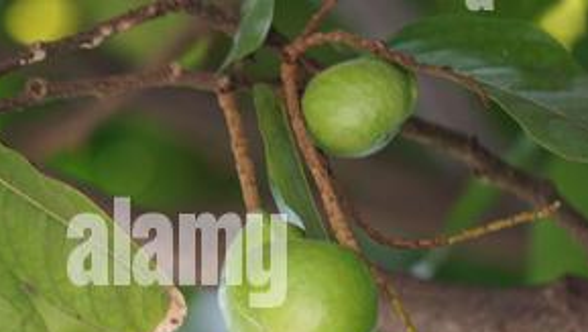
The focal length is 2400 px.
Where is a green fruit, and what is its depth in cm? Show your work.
Pixel: (304, 312)
Endpoints: (226, 324), (377, 300)
Size in pixels = sqrt((377 - 226)^2 + (324 - 300)^2) = 153 px
True size: about 3.9 cm
Distance from the camera = focal length * true size / size in pixels = 2400 * 3.9 / 153 = 61.2 cm
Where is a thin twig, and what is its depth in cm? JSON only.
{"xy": [338, 206], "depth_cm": 63.9}
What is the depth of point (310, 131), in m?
0.66
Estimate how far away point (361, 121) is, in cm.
65.5
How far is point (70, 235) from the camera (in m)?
0.65
